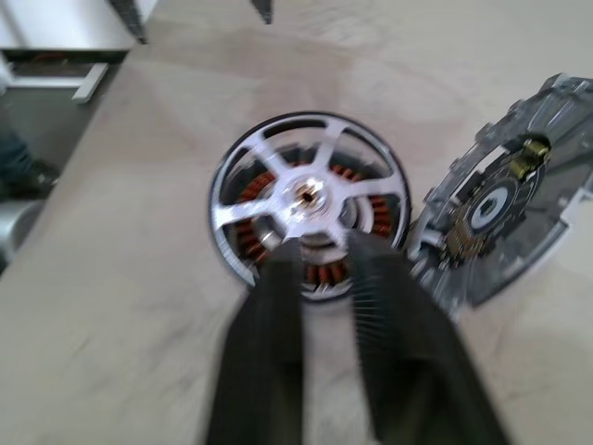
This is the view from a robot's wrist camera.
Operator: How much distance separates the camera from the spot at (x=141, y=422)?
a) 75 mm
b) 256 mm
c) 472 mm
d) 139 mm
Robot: d
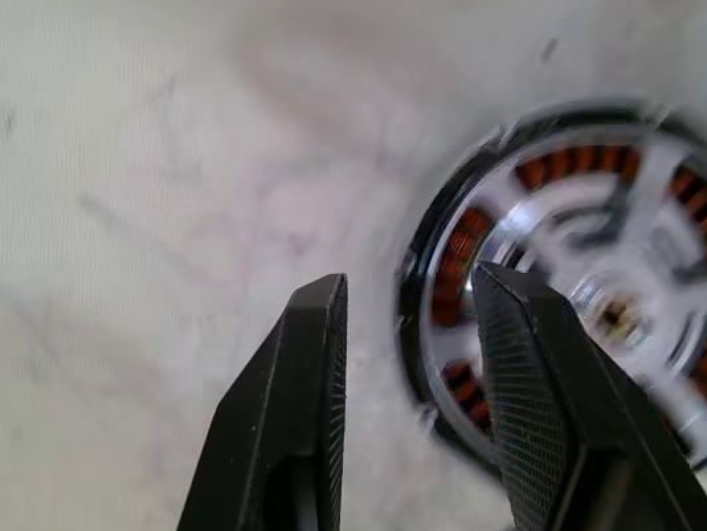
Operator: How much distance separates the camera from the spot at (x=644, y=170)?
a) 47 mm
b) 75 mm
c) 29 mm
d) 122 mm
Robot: d
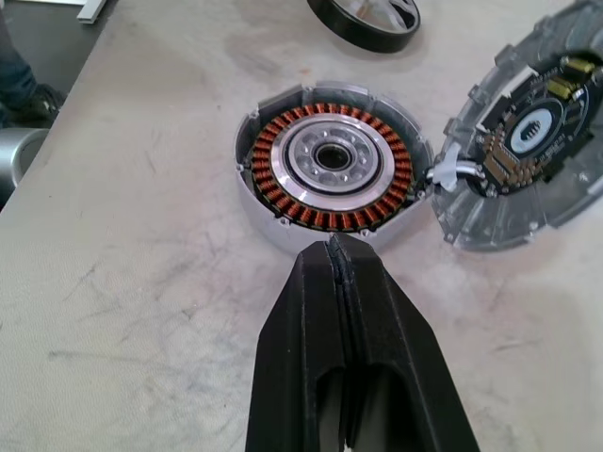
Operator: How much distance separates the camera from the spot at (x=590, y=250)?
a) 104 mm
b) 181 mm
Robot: b
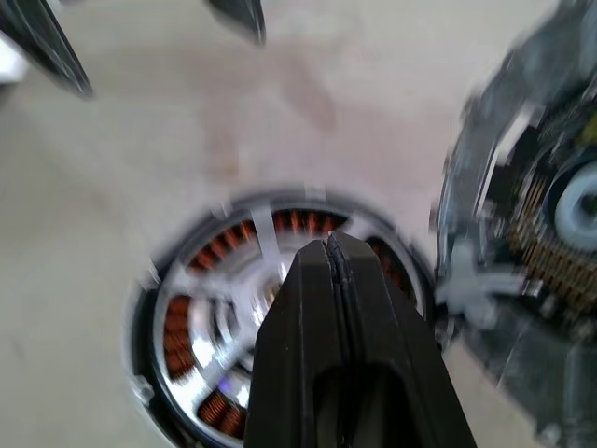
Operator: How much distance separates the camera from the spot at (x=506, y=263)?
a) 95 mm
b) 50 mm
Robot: a
